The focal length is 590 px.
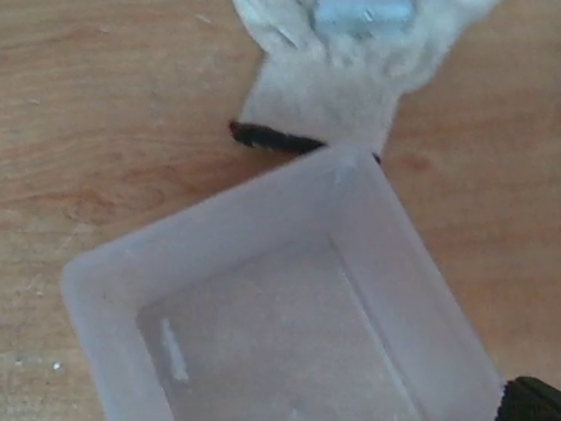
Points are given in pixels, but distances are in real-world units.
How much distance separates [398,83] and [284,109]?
0.175 feet

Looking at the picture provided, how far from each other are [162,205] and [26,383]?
95 millimetres

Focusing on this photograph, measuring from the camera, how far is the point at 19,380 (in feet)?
0.778

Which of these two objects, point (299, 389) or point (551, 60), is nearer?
point (299, 389)

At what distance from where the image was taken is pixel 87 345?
0.575ft

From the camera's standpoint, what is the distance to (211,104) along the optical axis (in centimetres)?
28.0

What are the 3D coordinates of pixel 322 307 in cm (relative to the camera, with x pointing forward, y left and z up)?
(25.2, -1.7, -4.0)

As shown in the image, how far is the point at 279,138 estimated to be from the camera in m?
0.263

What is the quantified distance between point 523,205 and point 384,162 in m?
0.062

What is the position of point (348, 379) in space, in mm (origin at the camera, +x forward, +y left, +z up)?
(243, -27, -68)

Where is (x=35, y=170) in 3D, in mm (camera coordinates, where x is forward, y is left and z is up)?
(266, 114, 19)

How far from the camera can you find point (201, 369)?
24.2cm

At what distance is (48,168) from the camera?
267 mm

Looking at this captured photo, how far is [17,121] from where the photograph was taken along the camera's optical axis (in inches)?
10.76

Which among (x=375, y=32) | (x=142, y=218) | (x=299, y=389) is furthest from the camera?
(x=375, y=32)

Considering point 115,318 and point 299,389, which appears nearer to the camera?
point 115,318

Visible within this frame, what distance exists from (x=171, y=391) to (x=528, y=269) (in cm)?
15.8

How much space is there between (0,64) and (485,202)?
0.788ft

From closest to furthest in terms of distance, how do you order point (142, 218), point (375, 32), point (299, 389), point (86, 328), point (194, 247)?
1. point (86, 328)
2. point (194, 247)
3. point (299, 389)
4. point (142, 218)
5. point (375, 32)

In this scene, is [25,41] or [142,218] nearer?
[142,218]

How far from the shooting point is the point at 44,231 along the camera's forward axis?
257 millimetres

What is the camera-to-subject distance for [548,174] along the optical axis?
27.6 cm

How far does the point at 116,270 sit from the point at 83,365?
0.243ft
